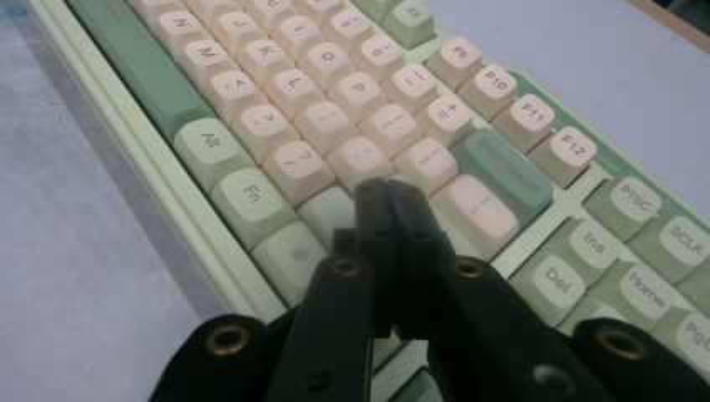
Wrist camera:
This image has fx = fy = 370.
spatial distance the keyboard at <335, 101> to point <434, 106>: 1.4 in
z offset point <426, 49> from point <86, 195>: 1.3 in
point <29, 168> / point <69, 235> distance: 1.3 in
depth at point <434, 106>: 5.3 in
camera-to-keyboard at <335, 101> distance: 5.3 in
